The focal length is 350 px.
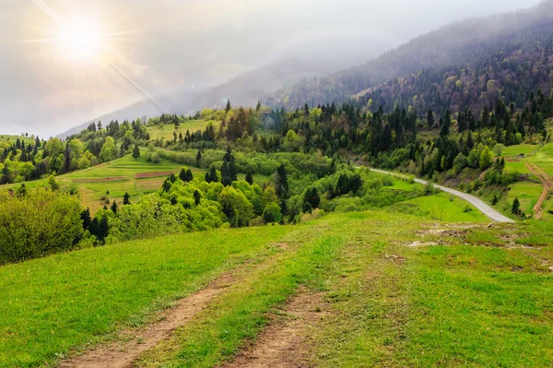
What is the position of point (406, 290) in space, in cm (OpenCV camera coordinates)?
(697, 567, 1880)

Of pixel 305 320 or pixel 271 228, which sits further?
pixel 271 228

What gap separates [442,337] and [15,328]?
19.5m

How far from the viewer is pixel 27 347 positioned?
1549 cm

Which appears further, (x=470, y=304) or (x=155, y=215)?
(x=155, y=215)

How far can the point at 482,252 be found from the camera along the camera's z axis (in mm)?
25453

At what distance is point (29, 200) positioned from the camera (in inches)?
1937

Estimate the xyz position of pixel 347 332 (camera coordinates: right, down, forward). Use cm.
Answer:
(305, 633, 1500)

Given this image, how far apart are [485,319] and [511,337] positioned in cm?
165

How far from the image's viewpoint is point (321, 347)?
14.1m

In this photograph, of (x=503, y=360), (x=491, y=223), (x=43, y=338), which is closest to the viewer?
(x=503, y=360)

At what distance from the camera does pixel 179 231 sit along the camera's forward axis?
7369cm

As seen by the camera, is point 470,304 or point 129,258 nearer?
point 470,304

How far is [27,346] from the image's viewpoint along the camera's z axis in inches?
613

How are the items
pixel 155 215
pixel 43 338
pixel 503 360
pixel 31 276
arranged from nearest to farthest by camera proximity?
pixel 503 360, pixel 43 338, pixel 31 276, pixel 155 215

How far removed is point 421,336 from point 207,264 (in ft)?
54.6

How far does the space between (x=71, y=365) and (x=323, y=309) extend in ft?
37.5

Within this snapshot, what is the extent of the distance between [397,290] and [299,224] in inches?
894

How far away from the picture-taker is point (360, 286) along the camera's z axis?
19.9 m

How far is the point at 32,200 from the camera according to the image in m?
50.9

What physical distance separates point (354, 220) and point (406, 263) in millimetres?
17037

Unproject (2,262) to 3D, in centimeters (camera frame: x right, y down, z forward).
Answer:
(-3307, 945, 4241)

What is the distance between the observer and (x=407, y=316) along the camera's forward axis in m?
15.7
